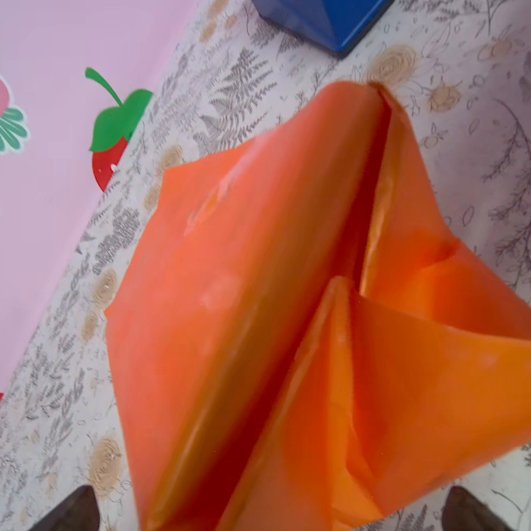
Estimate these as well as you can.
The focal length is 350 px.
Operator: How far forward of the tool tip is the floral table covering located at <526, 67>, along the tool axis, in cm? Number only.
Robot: 16.6
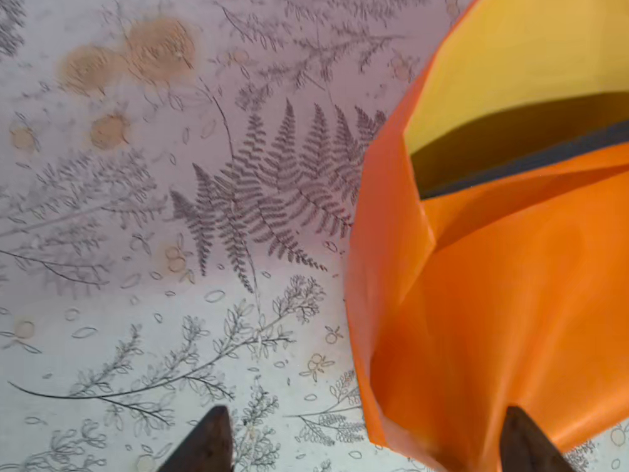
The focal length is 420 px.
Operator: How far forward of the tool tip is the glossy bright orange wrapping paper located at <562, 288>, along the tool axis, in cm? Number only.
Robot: 3.0
